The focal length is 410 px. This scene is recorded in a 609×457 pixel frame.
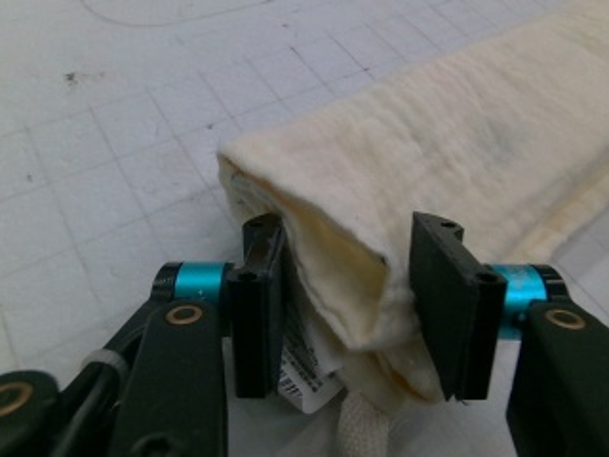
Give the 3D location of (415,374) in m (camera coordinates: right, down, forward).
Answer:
(0.023, 0.030, 0.086)

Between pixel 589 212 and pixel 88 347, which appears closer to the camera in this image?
pixel 88 347

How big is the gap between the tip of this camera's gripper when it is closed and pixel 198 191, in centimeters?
4.9

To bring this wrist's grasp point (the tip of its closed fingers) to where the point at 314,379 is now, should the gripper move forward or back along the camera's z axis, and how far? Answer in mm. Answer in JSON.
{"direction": "back", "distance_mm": 27}

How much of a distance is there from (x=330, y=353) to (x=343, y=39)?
0.459 ft

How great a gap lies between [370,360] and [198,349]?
0.138ft

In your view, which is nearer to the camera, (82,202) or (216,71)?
(82,202)

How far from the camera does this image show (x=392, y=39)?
0.18 metres

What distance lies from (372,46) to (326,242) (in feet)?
0.38

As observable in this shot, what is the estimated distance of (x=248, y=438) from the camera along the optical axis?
0.310ft

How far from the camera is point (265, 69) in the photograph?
6.29 inches

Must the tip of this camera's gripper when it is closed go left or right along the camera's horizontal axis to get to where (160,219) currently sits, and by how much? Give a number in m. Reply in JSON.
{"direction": "left", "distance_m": 0.052}

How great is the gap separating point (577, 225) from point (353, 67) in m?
0.10

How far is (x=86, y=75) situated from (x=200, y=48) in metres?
0.04

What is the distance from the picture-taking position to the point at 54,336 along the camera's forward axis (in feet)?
0.33

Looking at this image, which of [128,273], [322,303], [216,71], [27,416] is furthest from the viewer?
[216,71]

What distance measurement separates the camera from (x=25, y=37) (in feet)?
0.50

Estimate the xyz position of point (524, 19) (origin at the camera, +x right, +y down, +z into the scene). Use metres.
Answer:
(0.110, -0.104, 0.204)

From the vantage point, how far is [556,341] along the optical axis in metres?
0.06

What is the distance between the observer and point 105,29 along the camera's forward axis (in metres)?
0.16

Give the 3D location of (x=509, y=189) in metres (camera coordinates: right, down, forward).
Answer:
(0.062, -0.012, 0.123)

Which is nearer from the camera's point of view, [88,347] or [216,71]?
[88,347]

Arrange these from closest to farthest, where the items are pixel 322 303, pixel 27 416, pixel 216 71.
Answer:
1. pixel 27 416
2. pixel 322 303
3. pixel 216 71

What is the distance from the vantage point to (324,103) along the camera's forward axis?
153 millimetres

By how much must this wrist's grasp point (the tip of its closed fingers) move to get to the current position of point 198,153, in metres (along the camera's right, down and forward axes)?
(-0.045, -0.032, 0.021)

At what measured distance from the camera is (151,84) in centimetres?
14.8

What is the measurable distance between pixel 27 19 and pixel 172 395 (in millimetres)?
171
